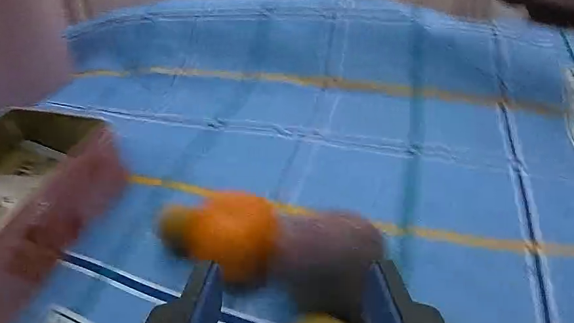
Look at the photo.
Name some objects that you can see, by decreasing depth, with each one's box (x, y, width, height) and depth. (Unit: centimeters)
1. small yellow-green fruit: [157, 204, 41, 53], 20.8 cm
2. orange fruit: [188, 192, 90, 94], 18.3 cm

